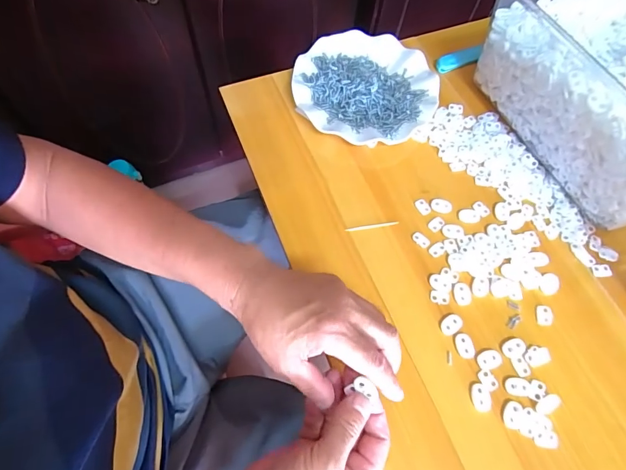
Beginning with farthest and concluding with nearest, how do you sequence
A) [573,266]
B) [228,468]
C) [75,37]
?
[75,37]
[573,266]
[228,468]

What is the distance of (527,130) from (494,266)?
180 mm

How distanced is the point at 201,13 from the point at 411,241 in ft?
1.786

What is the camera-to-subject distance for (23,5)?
539 millimetres

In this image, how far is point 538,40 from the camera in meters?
0.448

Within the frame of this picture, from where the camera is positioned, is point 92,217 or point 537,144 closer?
point 92,217

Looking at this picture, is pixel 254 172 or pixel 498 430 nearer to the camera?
pixel 498 430

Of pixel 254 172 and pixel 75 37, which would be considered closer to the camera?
pixel 254 172

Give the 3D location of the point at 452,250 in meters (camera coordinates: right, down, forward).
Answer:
(0.151, 0.017, 0.434)

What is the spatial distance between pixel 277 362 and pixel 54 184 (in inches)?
9.57

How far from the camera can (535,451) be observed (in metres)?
0.357

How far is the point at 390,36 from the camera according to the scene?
54.2 cm

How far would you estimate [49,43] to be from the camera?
1.978 ft

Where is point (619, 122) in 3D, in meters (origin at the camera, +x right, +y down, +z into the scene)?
(0.281, -0.103, 0.375)

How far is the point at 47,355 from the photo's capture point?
29.4cm

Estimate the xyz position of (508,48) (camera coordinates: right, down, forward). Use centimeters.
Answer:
(22.4, -21.5, 46.2)

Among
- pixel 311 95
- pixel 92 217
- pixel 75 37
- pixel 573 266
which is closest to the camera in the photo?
pixel 92 217

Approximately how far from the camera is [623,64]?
446mm

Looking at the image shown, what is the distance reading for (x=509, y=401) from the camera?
0.370 meters

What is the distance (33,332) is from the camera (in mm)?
291

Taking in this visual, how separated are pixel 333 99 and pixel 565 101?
252mm

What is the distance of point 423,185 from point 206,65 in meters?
0.521

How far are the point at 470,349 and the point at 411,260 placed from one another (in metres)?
0.104
